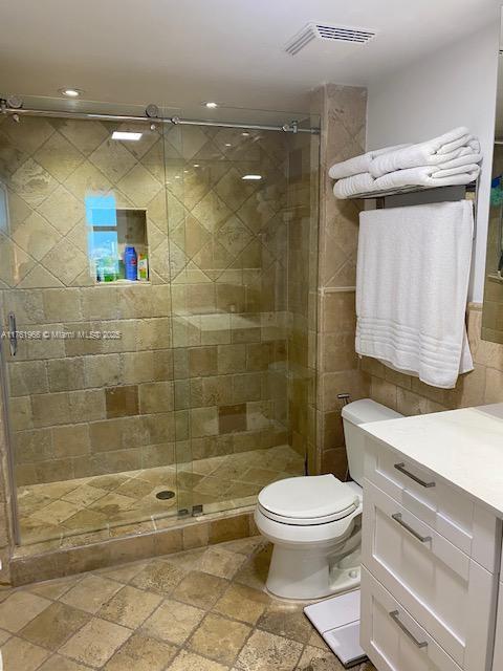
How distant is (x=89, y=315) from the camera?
3096mm

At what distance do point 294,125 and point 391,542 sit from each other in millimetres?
2064

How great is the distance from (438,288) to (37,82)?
6.86 ft

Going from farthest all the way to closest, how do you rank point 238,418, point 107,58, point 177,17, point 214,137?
point 238,418 → point 214,137 → point 107,58 → point 177,17

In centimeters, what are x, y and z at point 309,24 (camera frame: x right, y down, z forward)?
(20, -109, 179)

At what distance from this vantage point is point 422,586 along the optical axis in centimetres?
145

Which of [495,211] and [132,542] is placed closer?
[495,211]

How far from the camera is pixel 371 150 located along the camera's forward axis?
259 centimetres

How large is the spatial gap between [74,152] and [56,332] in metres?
1.05

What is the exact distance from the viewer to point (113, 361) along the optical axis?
3.20 metres

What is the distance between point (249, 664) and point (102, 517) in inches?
47.3

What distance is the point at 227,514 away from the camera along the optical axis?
104 inches

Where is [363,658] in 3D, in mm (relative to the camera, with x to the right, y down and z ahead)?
(404, 1170, 1851)

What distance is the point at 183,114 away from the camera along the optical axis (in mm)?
2598

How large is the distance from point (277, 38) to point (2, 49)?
1087mm

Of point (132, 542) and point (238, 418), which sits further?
point (238, 418)

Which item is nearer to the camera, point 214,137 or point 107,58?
point 107,58

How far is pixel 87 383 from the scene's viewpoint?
317cm

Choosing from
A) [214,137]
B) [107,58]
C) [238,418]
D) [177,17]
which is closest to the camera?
[177,17]

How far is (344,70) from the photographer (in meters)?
2.30

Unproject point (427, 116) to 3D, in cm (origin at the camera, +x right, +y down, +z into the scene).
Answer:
(75, -93, 218)

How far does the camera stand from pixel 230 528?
262cm

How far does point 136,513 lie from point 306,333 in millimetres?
1342
